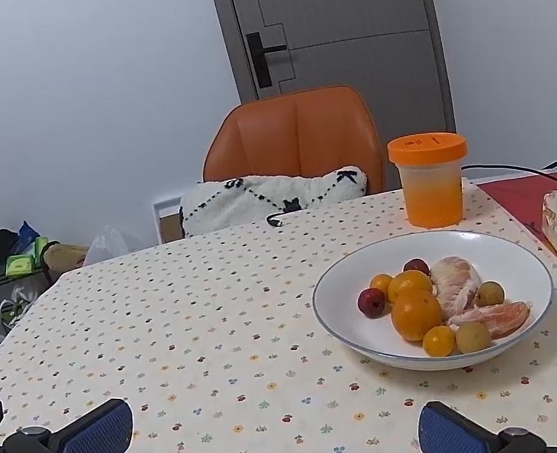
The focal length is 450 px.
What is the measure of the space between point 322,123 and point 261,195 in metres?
0.24

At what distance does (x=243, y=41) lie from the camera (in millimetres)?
1726

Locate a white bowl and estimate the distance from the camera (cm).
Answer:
[489, 254], 39.6 cm

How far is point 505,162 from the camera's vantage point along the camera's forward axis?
1.45m

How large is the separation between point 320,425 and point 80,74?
1875 mm

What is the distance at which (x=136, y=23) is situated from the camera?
66.27 inches

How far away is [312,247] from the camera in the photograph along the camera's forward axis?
574 mm

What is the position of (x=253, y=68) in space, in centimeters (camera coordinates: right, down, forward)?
(-9.9, -65.2, 176.7)

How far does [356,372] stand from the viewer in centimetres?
33.2

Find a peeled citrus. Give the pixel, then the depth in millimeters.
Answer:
(456,278), 379 millimeters

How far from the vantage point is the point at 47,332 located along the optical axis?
0.53m

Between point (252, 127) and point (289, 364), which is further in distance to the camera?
point (252, 127)

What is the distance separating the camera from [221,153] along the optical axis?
1159 mm

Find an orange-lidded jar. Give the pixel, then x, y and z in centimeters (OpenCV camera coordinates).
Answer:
[432, 181], at (18.7, -5.8, 52.8)

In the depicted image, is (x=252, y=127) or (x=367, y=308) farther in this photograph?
(x=252, y=127)

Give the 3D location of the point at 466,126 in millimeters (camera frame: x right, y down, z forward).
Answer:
(773, -438, 1729)

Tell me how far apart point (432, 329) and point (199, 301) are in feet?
0.93

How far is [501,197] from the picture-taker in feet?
1.95

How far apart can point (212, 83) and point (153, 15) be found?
395 mm

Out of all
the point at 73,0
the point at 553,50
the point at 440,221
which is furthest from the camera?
the point at 73,0
